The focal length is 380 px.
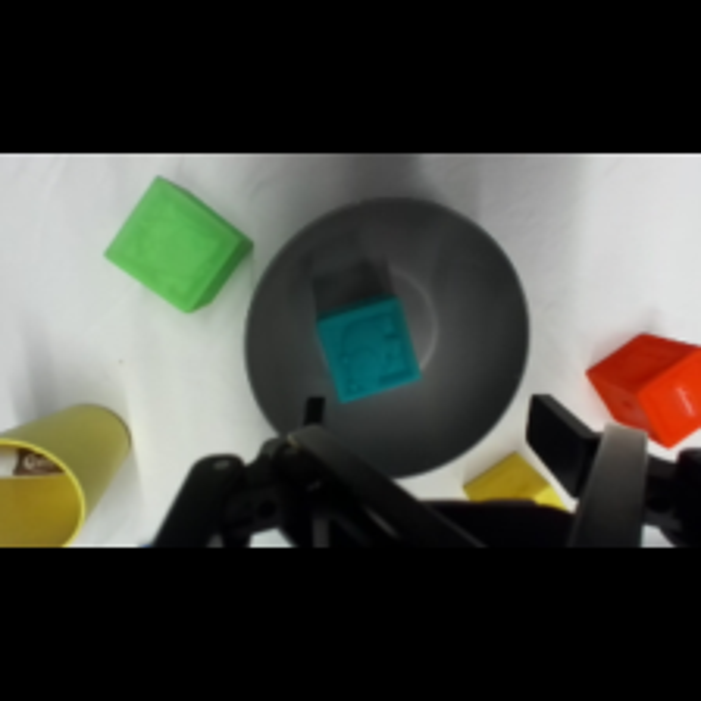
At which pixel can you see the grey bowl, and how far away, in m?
[470,314], 0.272 m

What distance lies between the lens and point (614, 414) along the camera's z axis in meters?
0.32

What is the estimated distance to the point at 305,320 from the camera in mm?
281

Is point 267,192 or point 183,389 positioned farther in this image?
point 183,389

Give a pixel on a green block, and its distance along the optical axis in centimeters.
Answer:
(176, 242), 21.1 centimeters

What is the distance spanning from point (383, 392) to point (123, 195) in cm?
22.9

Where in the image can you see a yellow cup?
(54, 477)

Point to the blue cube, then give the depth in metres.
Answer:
(364, 348), 0.244 metres

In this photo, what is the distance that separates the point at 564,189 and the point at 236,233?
0.24 m

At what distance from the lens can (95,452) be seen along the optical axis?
24.3 cm

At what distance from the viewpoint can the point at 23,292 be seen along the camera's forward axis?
0.860 feet

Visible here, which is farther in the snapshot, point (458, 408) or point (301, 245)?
point (458, 408)

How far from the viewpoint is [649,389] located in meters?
0.27

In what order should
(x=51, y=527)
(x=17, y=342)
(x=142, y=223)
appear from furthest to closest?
(x=17, y=342)
(x=51, y=527)
(x=142, y=223)

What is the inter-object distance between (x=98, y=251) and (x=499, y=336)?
0.28 metres

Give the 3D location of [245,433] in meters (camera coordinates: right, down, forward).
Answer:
(-0.085, 0.063, 0.302)

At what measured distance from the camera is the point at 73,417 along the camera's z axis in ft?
0.83

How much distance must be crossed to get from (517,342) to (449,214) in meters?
0.09

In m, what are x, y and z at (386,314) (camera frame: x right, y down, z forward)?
(0.022, -0.026, 0.240)

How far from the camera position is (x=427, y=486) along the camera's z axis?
12.94 inches

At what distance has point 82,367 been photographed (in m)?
0.28
